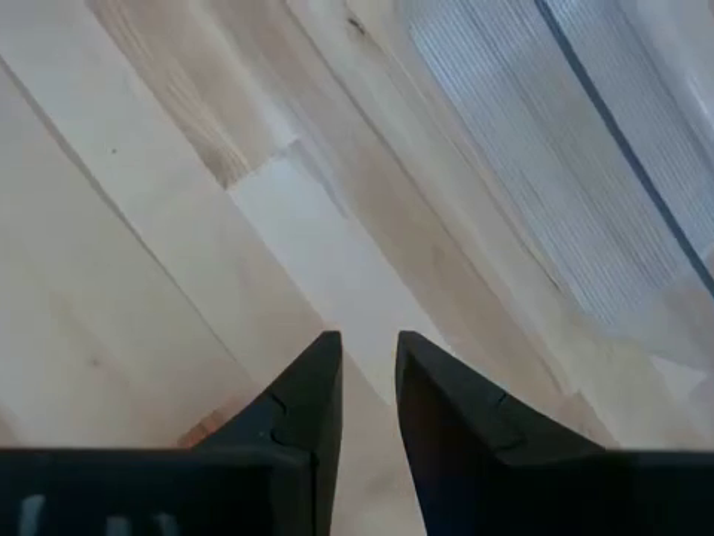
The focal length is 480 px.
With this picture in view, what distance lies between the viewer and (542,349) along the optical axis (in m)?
0.26

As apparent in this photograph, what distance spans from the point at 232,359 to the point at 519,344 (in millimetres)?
147

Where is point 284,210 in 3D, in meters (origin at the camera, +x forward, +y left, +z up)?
(0.230, 0.035, 0.027)

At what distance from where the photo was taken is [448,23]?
0.25 metres

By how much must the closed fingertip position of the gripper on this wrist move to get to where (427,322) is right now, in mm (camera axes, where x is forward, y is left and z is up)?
(135, -31, -8)

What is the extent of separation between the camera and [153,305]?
0.21 metres

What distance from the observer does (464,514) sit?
2.63 inches

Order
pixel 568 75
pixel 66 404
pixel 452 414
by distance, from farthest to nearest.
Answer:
pixel 568 75 → pixel 66 404 → pixel 452 414

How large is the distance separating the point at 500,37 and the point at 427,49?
0.138ft

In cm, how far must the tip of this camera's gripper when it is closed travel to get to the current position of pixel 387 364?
13.3

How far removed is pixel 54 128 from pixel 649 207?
30.8 cm

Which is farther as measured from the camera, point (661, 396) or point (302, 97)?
point (661, 396)

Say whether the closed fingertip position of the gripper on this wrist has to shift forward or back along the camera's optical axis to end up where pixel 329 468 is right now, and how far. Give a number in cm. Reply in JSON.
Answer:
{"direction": "back", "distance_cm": 3.6}

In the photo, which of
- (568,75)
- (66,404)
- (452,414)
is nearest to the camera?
(452,414)

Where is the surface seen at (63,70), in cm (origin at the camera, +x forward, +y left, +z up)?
(20.8, 13.3, 8.9)

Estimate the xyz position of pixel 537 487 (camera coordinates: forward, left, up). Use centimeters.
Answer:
(4.9, -1.8, -2.2)

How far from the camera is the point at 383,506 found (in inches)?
9.28

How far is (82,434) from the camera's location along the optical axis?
20.5cm

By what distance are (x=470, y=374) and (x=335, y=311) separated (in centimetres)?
15.3

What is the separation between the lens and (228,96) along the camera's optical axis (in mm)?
225

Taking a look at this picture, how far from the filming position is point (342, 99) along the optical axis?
23.8cm

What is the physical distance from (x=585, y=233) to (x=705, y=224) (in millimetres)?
78

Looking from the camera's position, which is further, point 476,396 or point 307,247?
point 307,247

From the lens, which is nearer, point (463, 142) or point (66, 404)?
point (66, 404)

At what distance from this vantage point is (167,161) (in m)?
0.22

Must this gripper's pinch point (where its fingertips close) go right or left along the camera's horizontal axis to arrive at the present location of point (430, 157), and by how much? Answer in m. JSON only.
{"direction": "right", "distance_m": 0.033}

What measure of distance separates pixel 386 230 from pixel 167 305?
0.363ft
